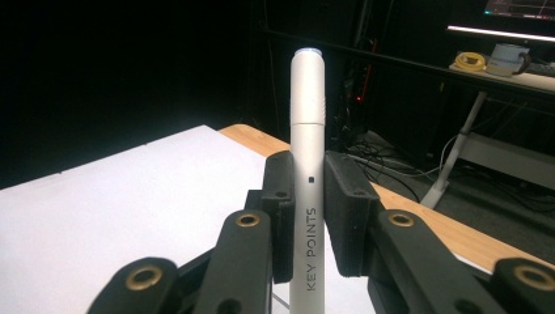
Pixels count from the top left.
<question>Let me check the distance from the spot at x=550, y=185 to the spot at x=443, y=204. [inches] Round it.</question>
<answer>About 18 in</answer>
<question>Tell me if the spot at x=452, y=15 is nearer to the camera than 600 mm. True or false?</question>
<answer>False</answer>
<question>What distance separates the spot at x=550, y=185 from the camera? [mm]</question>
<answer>About 1276 mm</answer>
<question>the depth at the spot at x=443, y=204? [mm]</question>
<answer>About 1557 mm</answer>
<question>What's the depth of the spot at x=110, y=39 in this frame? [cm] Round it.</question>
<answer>About 73 cm</answer>
